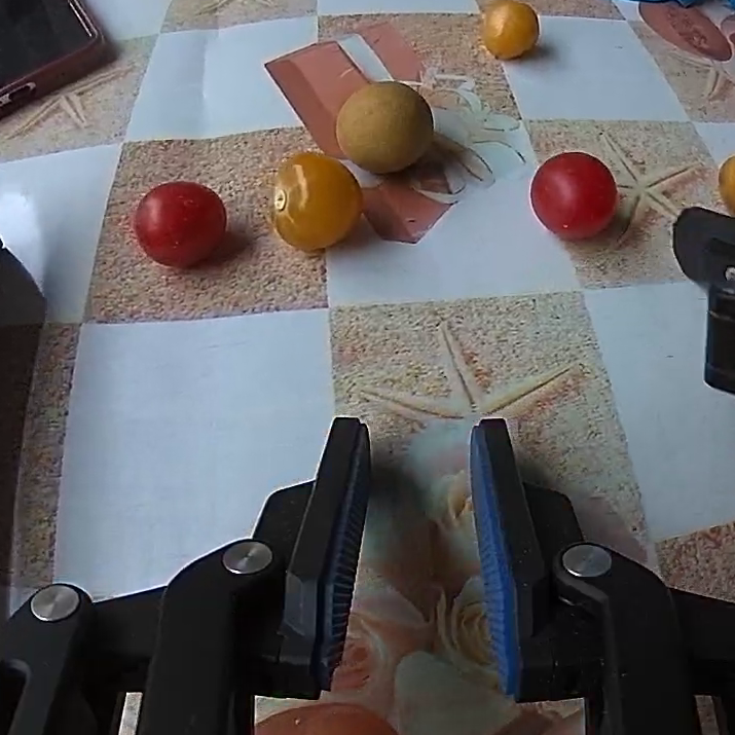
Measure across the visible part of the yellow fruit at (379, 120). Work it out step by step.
Physical size ≈ 2.4 cm
Opposite edges: (356, 91), (413, 163)
Apparent size = √((413 - 356)² + (163 - 91)²) = 92 px
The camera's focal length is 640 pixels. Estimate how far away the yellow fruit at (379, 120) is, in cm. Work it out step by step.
Depth = focal length × physical size / apparent size = 640 × 2.4 / 92 = 16.7 cm
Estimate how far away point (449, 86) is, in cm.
20.2
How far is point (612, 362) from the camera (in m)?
0.14
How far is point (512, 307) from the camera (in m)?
0.15
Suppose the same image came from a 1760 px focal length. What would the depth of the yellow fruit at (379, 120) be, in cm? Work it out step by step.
Depth = focal length × physical size / apparent size = 1760 × 2.4 / 92 = 45.9 cm
